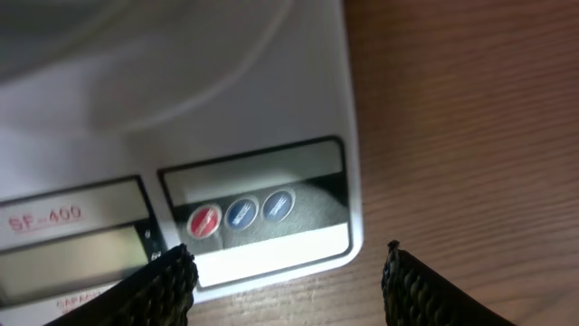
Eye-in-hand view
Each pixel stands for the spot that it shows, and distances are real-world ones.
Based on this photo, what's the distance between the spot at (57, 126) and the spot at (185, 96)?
roughly 4.1 cm
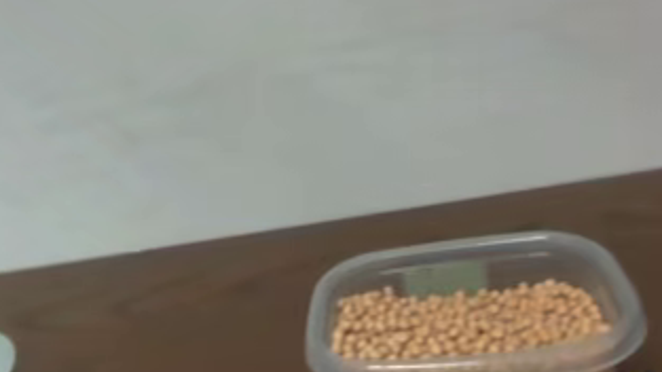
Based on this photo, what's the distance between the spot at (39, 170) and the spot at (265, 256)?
roughly 23.4 cm
